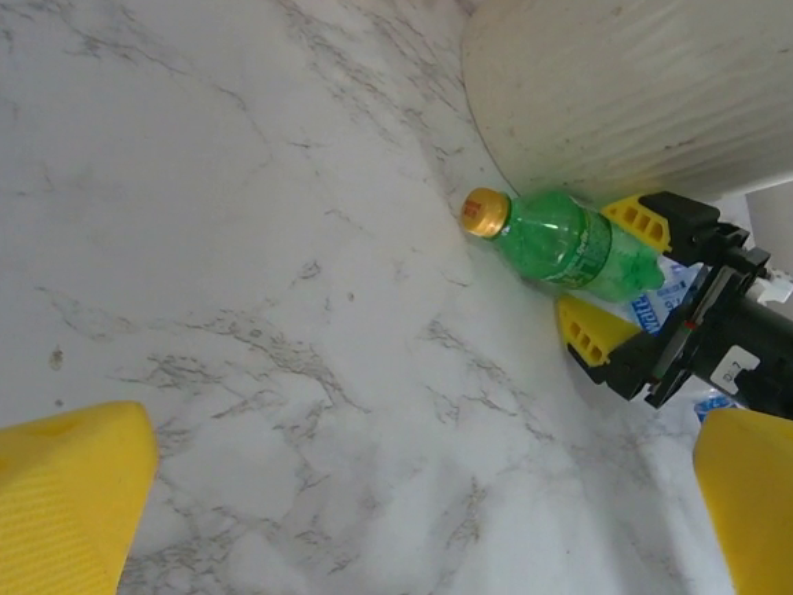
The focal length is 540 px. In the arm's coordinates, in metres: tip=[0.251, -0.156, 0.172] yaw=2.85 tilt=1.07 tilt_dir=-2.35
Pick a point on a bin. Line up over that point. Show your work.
Bin: pixel (641, 62)
Spot straight below the gripper: (159, 450)
Error right in the picture ≈ 0.178 m
Error up in the picture ≈ 0.207 m
Picture right, in the arm's axes = (cos(yaw), sin(yaw)) = (cos(2.85), sin(2.85)) = (-0.958, 0.287)
Picture up, in the arm's axes = (-sin(yaw), cos(yaw)) = (-0.287, -0.958)
Move = error right × picture right + error up × picture up = 0.178 × (-0.958, 0.287) + 0.207 × (-0.287, -0.958) = (-0.230, -0.147) m
Goal = tip + move = (0.251, -0.156) + (-0.230, -0.147) = (0.021, -0.303) m
Distance to move = √((-0.230)² + (-0.147)²) = 0.273 m
Lined up before the move (within 0.02 m)? 0.273 ≥ 0.02, so no
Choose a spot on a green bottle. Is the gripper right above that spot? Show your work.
Green bottle: pixel (565, 241)
Spot straight below the gripper: (159, 450)
Error right in the picture ≈ 0.206 m
Error up in the picture ≈ 0.133 m
Picture right, in the arm's axes = (cos(yaw), sin(yaw)) = (cos(2.85), sin(2.85)) = (-0.958, 0.287)
Picture up, in the arm's axes = (-sin(yaw), cos(yaw)) = (-0.287, -0.958)
Move = error right × picture right + error up × picture up = 0.206 × (-0.958, 0.287) + 0.133 × (-0.287, -0.958) = (-0.236, -0.068) m
Goal = tip + move = (0.251, -0.156) + (-0.236, -0.068) = (0.015, -0.224) m
Distance to move = √((-0.236)² + (-0.068)²) = 0.246 m
Lined up (within 0.02 m)? 0.246 ≥ 0.02, so no
